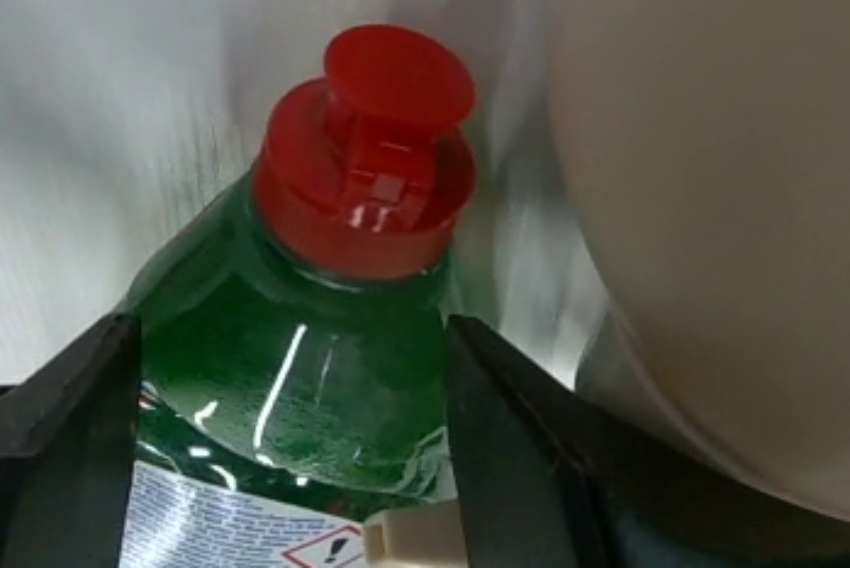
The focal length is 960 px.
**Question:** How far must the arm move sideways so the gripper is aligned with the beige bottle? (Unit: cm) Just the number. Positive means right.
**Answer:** 3.9

